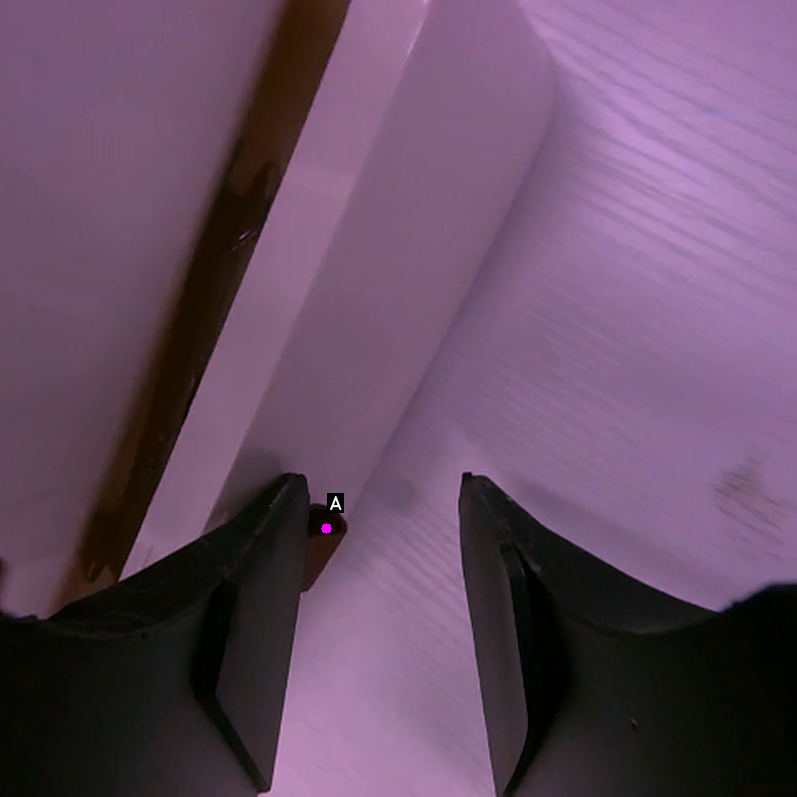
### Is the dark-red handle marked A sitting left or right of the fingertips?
left

